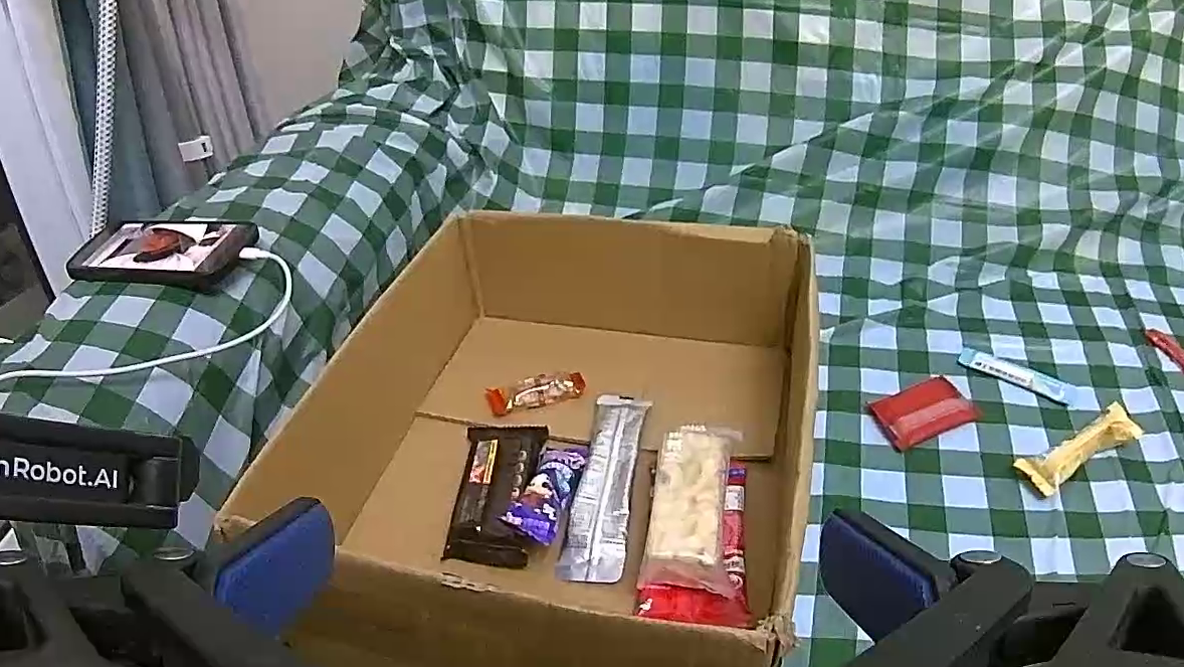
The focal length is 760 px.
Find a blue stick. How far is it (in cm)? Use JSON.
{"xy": [1012, 375], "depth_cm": 53.9}
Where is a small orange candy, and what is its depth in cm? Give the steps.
Pixel: (536, 389)
Endpoints: (488, 404), (583, 380)
Apparent size = √((583 − 488)² + (404 − 380)²) = 98 px
True size ≈ 7.1 cm
Depth = focal length × true size / apparent size = 760 × 7.1 / 98 = 55.1 cm
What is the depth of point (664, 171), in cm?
78.6
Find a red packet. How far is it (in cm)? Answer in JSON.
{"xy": [922, 410], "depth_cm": 52.0}
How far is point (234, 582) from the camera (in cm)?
9.6
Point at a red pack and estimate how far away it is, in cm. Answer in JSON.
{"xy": [702, 588], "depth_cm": 37.3}
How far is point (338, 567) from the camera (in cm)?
31.9
